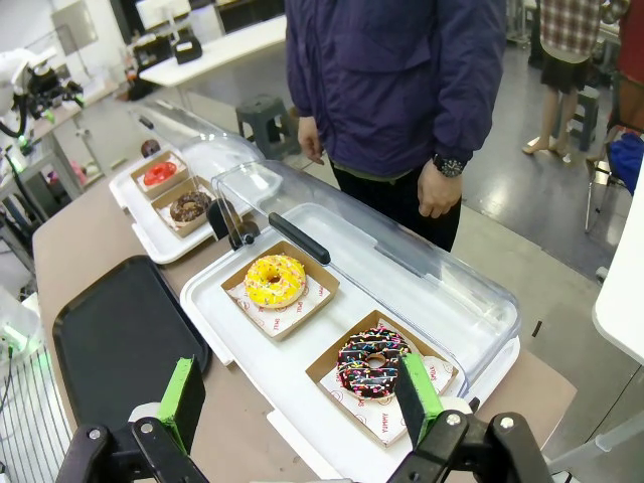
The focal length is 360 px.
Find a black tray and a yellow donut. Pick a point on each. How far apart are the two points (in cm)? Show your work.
Black tray: at (124, 332), depth ≈ 56.1 cm
Yellow donut: at (276, 279), depth ≈ 56.3 cm
Difference in the image plane ≈ 29.2 cm
Depth difference = 56.3 - 56.1 = 0.2 cm
Distance = sqrt(difference in the image plane^2 + depth difference^2) = sqrt(29.2^2 + 0.2^2) = 29.2 cm
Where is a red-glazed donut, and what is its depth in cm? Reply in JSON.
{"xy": [159, 171], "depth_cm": 86.5}
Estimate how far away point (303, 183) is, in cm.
65.3
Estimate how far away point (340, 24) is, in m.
0.510
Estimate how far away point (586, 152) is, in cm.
205.2
